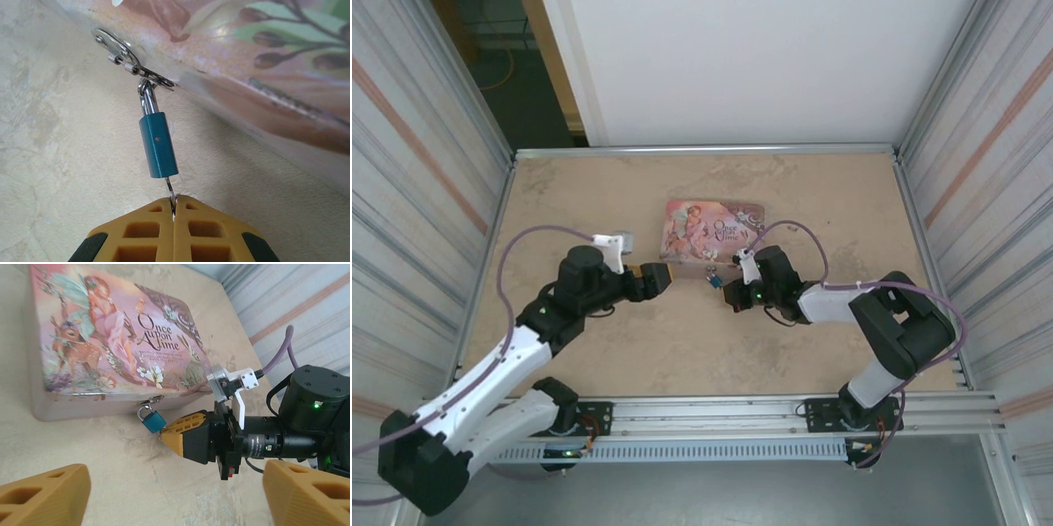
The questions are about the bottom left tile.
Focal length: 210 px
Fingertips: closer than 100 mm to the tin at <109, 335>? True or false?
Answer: False.
